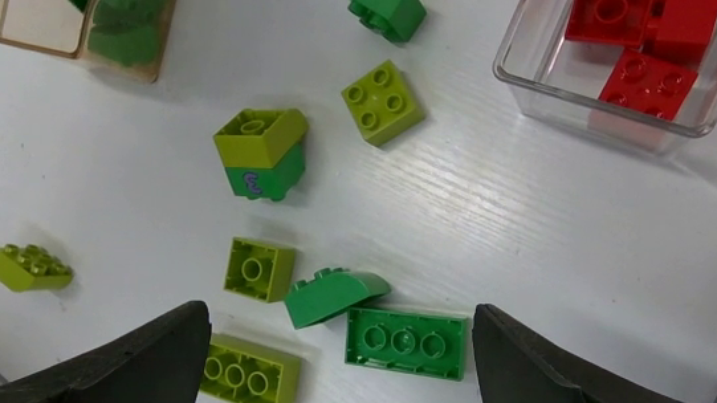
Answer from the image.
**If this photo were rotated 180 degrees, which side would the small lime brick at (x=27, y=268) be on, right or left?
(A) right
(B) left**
A

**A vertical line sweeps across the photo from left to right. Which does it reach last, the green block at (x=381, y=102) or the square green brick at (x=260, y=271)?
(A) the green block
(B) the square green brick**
A

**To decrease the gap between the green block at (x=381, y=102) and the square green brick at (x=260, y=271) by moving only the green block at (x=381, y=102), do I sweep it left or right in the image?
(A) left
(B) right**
A

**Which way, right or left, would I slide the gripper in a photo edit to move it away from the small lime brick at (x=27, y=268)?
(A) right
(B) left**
A

